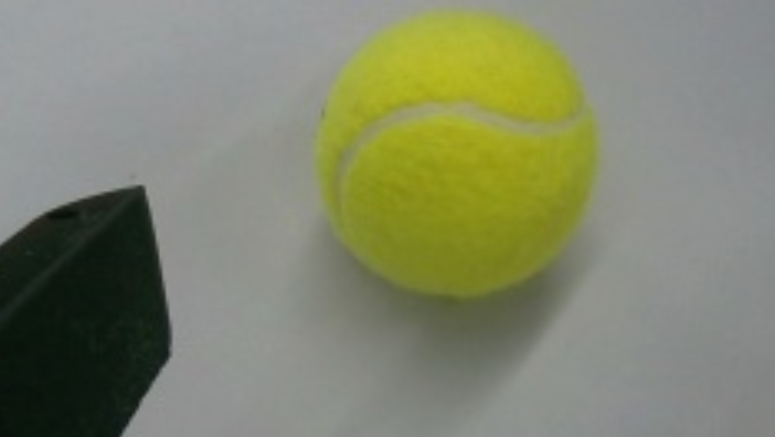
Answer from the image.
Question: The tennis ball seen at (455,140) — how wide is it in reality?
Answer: 6.1cm

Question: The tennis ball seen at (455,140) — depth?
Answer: 14.1cm

